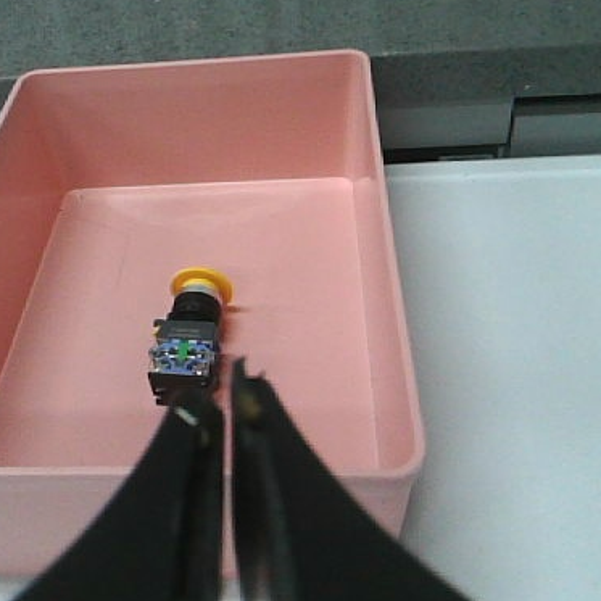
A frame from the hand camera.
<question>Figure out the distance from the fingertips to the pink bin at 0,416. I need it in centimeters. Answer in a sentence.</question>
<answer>From the end effector fingertips to the pink bin at 0,416 it is 36.7 cm.</answer>
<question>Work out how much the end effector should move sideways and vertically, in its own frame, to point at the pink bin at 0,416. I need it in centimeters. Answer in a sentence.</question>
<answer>The in-plane displacement from the gripper axis to the pink bin at 0,416 amounts to 12.4 cm left and 18.9 cm down.</answer>
